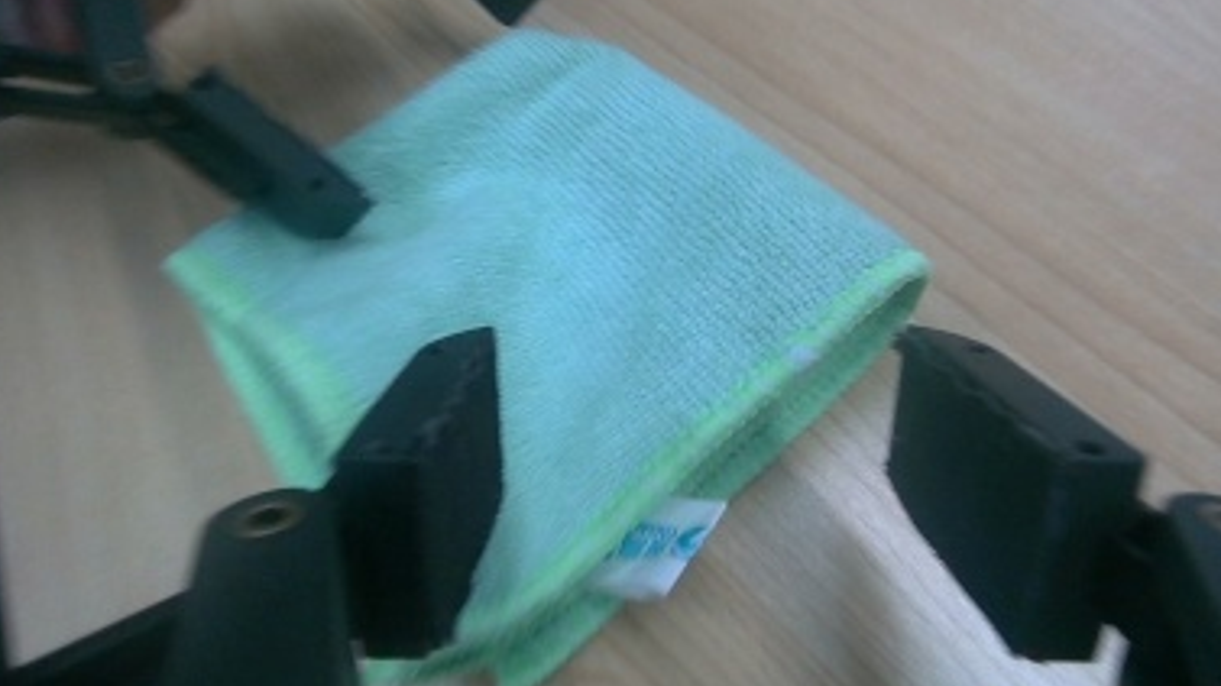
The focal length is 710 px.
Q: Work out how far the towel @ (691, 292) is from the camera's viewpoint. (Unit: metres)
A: 0.144 metres
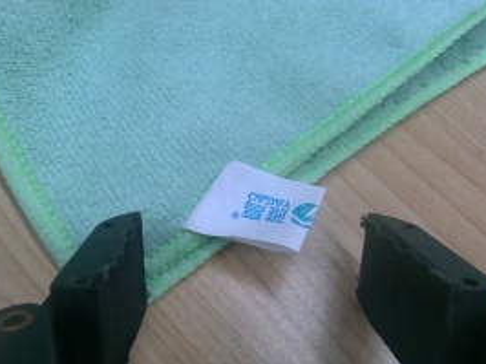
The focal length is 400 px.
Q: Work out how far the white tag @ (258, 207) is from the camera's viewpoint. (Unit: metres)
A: 0.100 metres
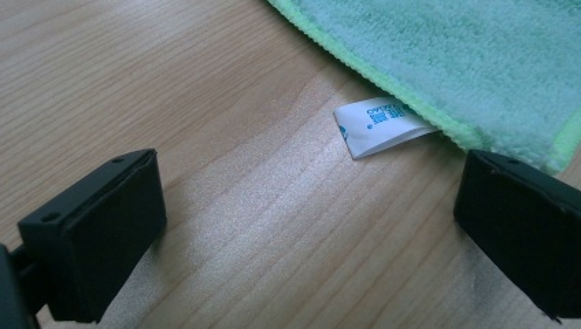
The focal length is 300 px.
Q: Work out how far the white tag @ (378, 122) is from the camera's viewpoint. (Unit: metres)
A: 0.104 metres
